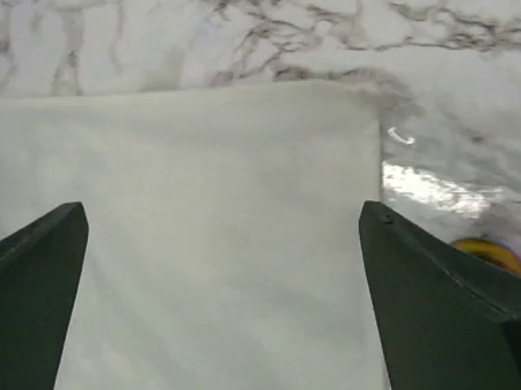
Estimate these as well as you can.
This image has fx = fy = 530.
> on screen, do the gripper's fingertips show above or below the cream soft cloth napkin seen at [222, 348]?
above
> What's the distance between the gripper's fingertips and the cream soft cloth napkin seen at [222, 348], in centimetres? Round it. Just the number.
19
